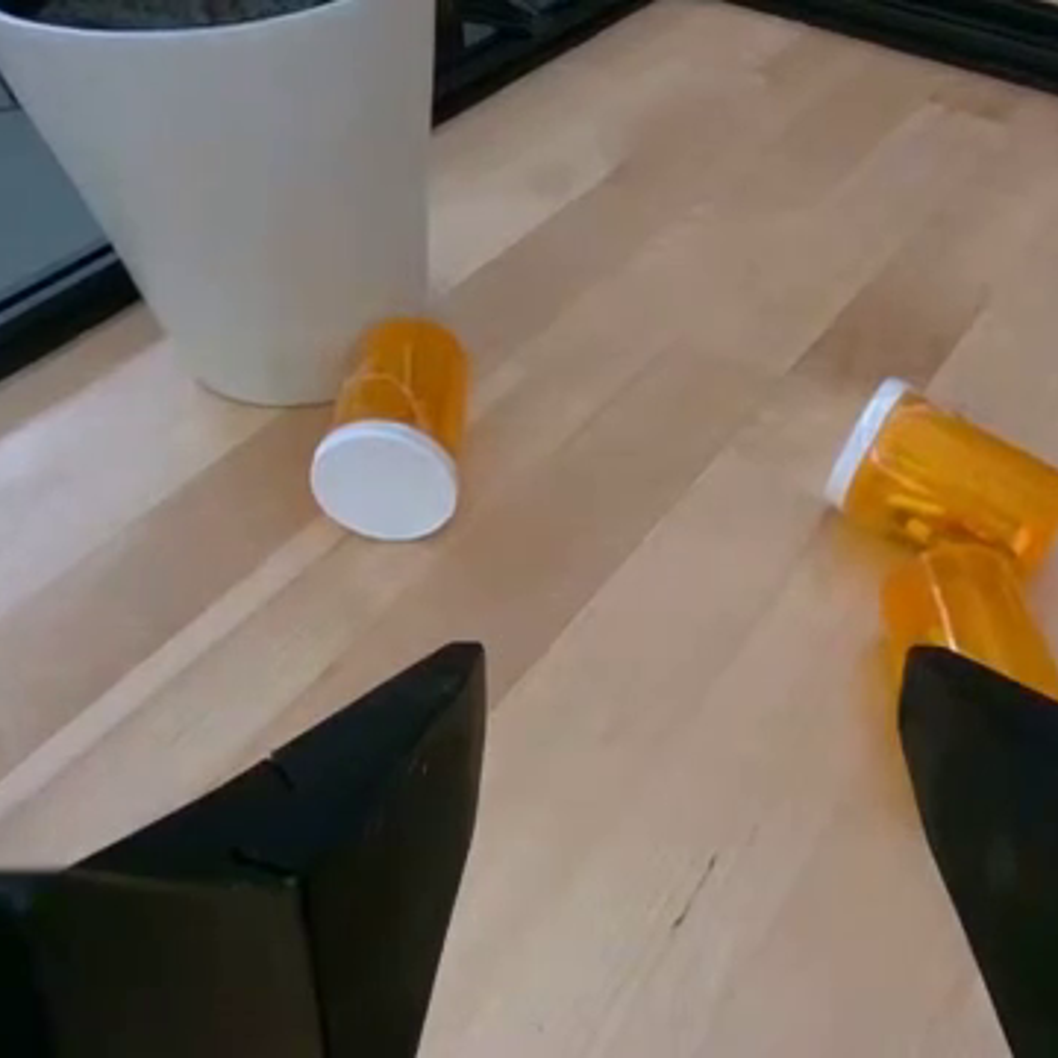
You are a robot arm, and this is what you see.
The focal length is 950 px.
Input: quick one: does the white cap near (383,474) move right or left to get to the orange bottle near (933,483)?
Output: right
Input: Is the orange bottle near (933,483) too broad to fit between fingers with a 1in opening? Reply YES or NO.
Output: YES.
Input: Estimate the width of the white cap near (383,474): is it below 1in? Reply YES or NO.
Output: NO.
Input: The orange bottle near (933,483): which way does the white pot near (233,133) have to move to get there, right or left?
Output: right
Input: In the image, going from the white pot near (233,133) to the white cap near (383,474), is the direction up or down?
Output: down
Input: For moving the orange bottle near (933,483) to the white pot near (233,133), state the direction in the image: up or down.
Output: up
